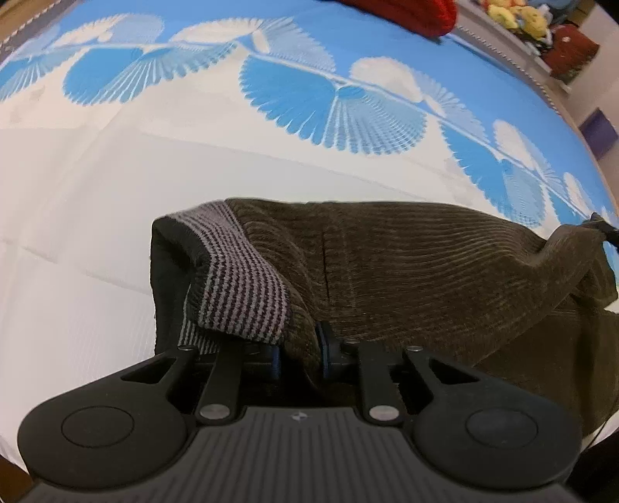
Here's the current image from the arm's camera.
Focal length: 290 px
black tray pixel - Can't see any black tray
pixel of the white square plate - Not in this picture
